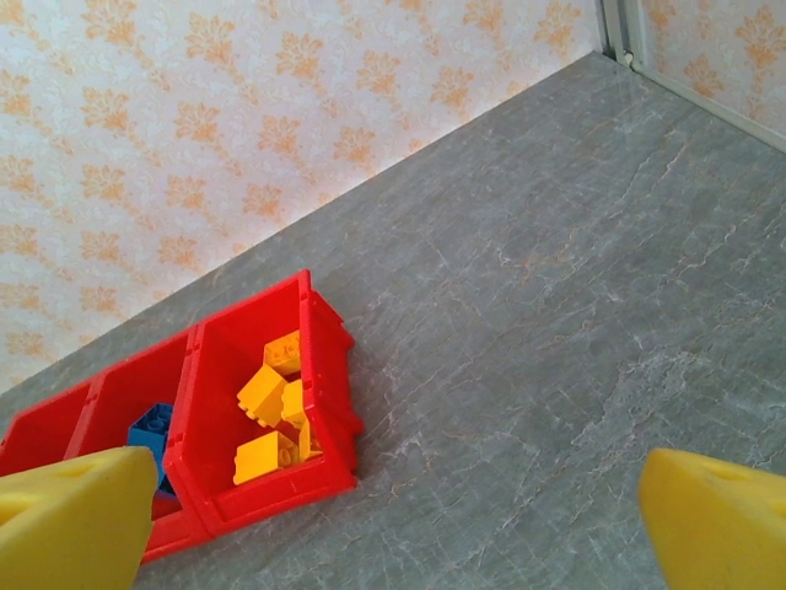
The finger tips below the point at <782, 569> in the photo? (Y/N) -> N
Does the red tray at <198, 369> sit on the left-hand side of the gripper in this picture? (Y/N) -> Y
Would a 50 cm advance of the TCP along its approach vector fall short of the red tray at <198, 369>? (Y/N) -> N
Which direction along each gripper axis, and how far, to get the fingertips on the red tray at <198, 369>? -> left 16.8 cm, down 16.1 cm, forward 26.3 cm
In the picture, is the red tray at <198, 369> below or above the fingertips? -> above
